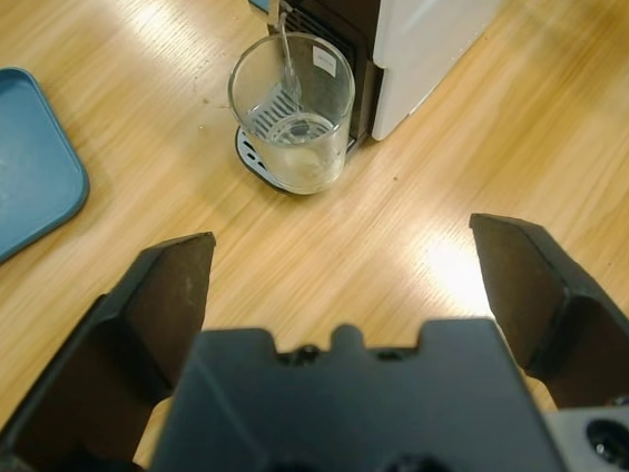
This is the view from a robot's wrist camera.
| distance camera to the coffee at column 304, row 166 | 22.7 cm |
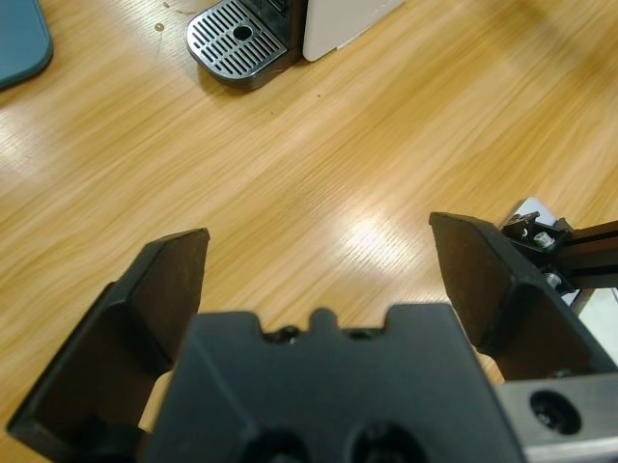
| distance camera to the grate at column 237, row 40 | 27.8 cm |
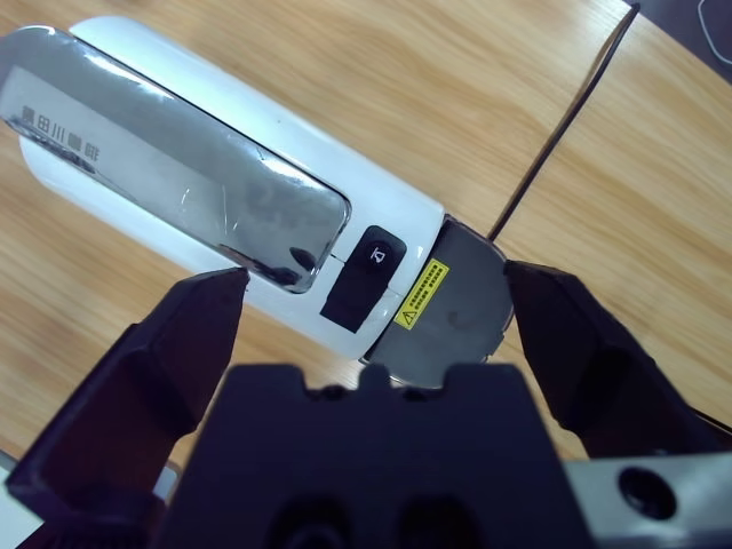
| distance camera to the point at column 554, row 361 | 9.5 cm |
